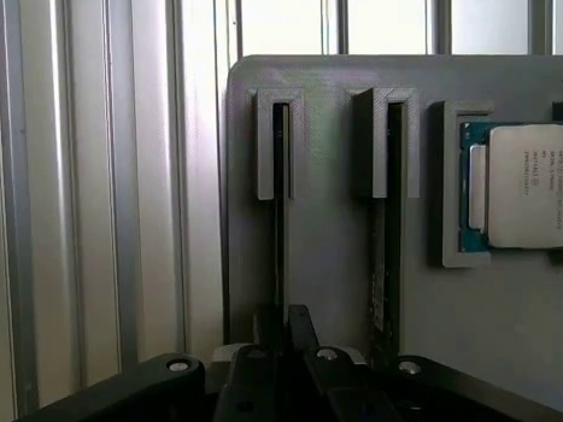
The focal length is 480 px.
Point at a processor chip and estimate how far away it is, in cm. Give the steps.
Location: (539, 163)
Opposite edges: (541, 124), (541, 247)
Size in the image = 247 - 124 = 123 px
Real size ~ 4.2 cm
Distance = focal length * real size / size in the image = 480 * 4.2 / 123 = 16.4 cm
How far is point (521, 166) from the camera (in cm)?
15.8
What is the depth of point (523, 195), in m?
0.16
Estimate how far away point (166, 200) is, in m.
0.18
